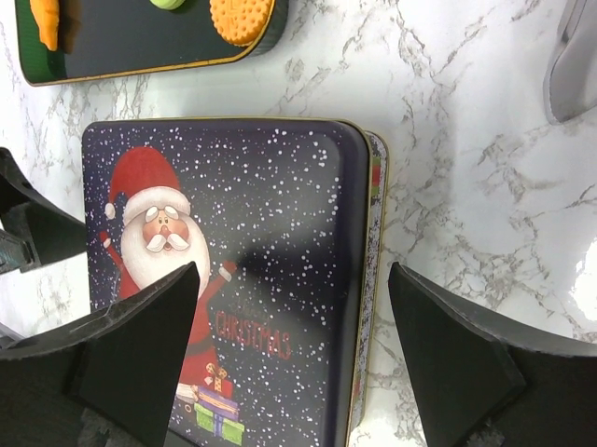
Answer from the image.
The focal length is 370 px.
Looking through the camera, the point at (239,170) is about 0.153 m away.
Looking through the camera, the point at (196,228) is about 0.169 m away.
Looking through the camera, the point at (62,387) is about 0.063 m away.
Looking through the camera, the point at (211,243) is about 0.166 m away.
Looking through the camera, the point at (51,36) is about 0.331 m away.
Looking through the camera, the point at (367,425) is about 0.206 m away.
